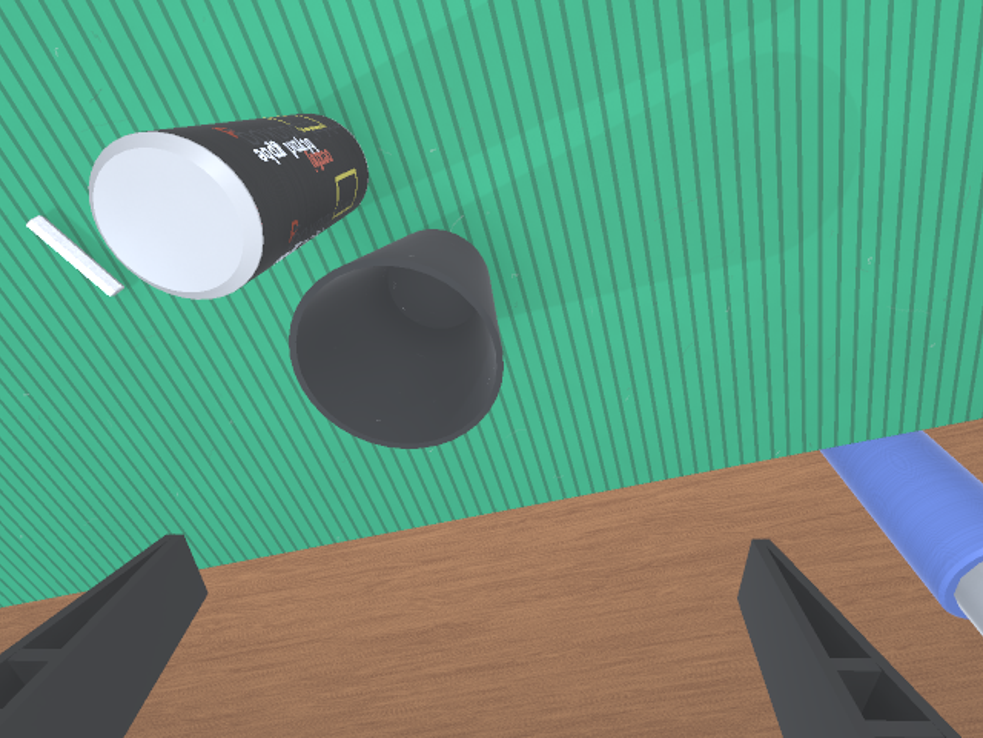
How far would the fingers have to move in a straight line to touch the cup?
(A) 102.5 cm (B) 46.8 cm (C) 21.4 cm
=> (C)
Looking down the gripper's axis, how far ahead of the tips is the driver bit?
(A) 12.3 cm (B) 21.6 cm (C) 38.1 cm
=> (B)
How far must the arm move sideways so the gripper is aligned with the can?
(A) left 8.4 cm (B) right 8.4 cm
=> (A)
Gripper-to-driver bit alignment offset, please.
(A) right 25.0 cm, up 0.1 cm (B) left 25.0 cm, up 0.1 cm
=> (B)
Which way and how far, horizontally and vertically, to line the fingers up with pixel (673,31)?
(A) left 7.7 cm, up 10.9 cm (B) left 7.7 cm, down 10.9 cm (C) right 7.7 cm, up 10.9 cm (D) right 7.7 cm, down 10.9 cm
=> (C)
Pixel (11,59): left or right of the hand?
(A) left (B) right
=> (A)
